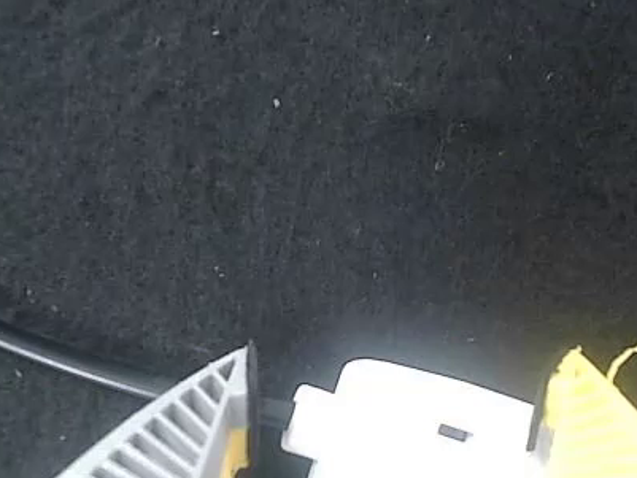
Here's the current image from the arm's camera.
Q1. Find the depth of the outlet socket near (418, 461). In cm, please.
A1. 12.6 cm or so.

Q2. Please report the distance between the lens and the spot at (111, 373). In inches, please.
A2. The depth is 5.3 in.

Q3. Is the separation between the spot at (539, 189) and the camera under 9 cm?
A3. no

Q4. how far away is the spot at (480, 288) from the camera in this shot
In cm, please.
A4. It's roughly 14.4 cm from the lens.

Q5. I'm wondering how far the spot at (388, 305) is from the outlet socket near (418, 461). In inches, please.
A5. roughly 1.2 in

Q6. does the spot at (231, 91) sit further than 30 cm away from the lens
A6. no

